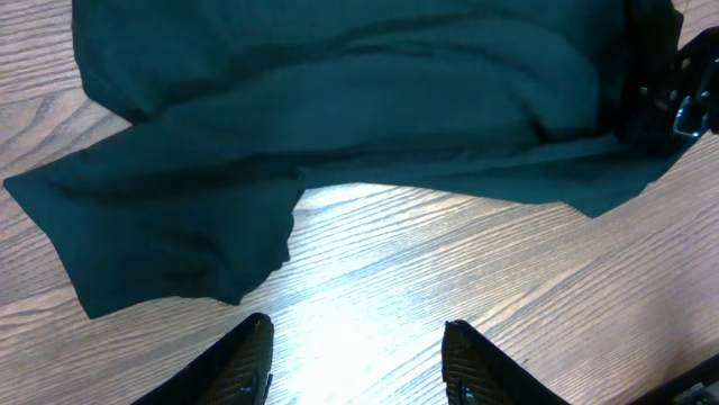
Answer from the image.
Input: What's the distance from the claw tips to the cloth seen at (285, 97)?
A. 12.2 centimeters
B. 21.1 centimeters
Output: B
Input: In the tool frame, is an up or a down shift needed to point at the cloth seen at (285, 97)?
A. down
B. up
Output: B
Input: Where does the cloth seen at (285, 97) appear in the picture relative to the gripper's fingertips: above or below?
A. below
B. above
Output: B
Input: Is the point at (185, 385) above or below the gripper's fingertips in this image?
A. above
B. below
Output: B
